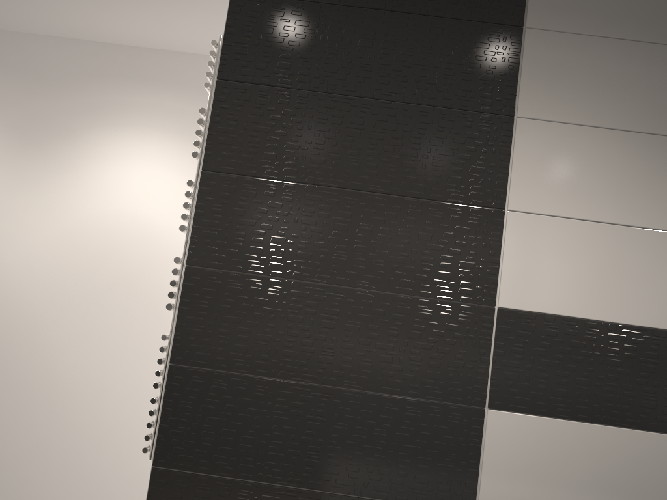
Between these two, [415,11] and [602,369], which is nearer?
[602,369]

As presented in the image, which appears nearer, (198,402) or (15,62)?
(198,402)

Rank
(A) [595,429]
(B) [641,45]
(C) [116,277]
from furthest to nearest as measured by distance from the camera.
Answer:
(C) [116,277]
(B) [641,45]
(A) [595,429]

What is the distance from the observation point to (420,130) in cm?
169

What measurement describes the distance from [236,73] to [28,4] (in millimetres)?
1593

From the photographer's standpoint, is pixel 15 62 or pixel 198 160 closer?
pixel 198 160

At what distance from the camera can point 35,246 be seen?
2.87 m

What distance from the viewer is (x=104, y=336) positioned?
111 inches

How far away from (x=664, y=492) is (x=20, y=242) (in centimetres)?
286

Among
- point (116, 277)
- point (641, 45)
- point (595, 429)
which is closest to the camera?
point (595, 429)

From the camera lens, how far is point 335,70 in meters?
1.72

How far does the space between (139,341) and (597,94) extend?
2252 mm

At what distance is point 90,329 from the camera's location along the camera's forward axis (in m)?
2.82

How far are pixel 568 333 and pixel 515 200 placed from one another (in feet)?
1.31

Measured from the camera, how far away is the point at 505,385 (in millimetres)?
1601

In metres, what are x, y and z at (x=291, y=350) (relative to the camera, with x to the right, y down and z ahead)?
(-0.12, 0.34, 1.62)

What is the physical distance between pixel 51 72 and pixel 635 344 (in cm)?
291

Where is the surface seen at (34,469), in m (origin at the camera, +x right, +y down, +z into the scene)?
(-1.42, 1.13, 2.74)

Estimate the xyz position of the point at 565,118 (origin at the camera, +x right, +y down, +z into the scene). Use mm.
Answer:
(681, -331, 1692)

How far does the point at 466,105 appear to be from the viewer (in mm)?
1702

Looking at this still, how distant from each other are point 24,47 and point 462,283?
264 centimetres

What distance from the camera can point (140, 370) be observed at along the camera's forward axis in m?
2.79

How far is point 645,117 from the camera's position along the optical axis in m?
1.69
